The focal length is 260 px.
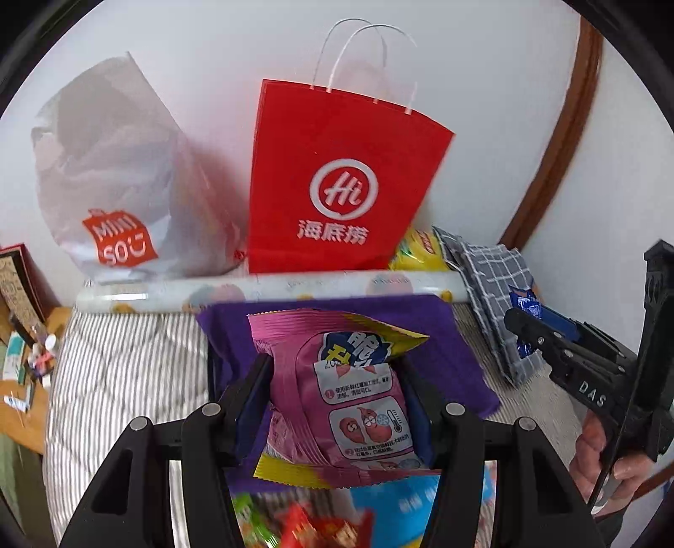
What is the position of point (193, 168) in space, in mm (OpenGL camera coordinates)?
(-167, 151, -254)

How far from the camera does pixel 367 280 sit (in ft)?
1.200

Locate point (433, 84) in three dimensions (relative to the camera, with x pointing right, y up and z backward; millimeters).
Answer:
(170, 351, -305)

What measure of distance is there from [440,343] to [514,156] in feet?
1.605

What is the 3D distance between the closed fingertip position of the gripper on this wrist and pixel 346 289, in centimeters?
22.4

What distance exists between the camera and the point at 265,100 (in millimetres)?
196

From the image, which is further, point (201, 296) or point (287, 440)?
point (201, 296)

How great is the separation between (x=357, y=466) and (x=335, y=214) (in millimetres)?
297

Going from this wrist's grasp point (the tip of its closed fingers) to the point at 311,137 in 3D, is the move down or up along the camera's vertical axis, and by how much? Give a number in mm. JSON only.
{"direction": "up", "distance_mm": 202}

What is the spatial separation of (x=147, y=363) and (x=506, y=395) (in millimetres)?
523

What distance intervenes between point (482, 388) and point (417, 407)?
28.7 cm

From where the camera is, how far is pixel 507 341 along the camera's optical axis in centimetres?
35.6

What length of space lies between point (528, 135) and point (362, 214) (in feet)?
1.669

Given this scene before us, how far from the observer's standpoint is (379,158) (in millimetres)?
273

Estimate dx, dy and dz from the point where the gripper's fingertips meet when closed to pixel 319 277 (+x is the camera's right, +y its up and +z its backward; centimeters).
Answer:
(-1.7, 5.5, -21.5)

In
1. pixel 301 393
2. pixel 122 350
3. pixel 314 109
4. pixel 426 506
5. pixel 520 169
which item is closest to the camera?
pixel 301 393

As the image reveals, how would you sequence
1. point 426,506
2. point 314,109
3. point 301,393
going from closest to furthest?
1. point 301,393
2. point 426,506
3. point 314,109

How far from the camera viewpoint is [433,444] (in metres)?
0.063

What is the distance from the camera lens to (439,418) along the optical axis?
0.069 metres

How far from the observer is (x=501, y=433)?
2.43 inches

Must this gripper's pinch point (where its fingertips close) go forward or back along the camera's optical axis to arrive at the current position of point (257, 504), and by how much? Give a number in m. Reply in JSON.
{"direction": "forward", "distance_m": 0.048}

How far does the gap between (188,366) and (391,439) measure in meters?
0.263

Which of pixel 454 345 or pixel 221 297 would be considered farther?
pixel 454 345

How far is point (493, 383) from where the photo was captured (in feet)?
1.131

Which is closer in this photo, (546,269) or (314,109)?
(314,109)

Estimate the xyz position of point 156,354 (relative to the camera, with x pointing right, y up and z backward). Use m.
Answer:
(-0.213, -0.074, -0.255)

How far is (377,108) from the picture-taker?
22.4 centimetres
